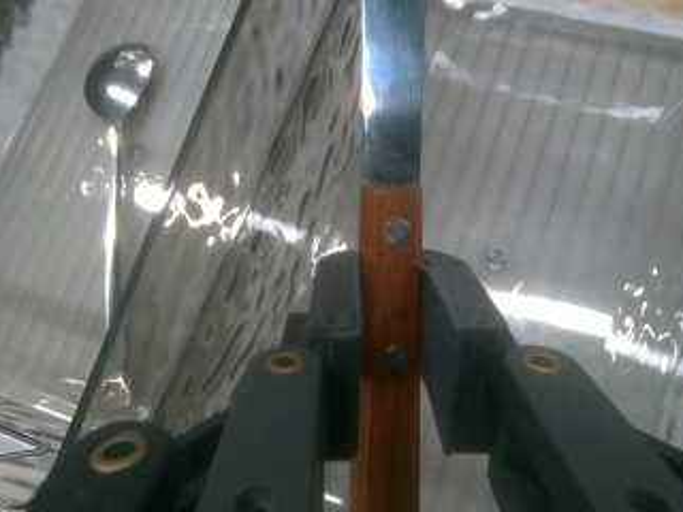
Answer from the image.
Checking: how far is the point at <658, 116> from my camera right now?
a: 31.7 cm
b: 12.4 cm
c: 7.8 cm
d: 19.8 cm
d
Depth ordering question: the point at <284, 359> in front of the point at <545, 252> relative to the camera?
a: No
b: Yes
b
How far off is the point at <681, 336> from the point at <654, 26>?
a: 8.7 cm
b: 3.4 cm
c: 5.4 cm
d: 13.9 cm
d
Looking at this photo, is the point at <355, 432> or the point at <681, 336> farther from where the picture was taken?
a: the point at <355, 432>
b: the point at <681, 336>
b
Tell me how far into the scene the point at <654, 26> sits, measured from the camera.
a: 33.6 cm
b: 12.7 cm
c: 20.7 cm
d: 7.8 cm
c
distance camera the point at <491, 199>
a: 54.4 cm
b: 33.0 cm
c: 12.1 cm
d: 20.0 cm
d
